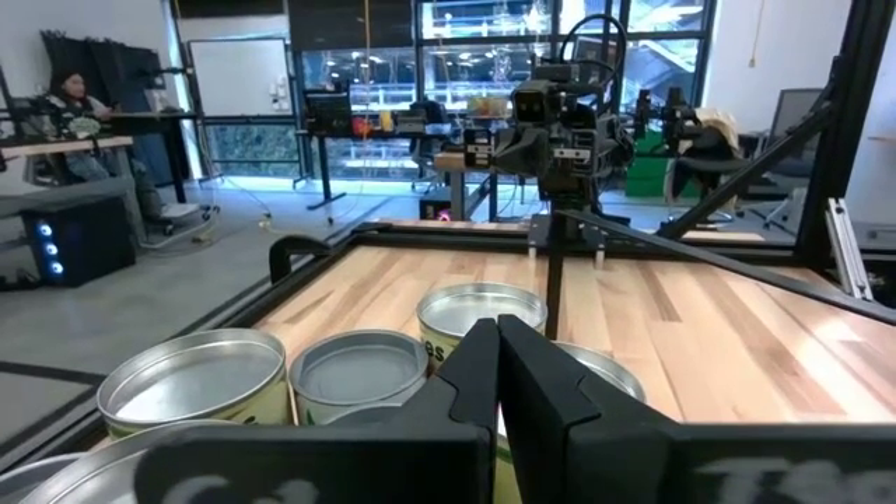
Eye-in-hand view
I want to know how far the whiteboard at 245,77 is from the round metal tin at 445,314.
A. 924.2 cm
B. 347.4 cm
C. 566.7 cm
C

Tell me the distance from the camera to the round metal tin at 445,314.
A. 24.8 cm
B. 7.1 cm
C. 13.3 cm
A

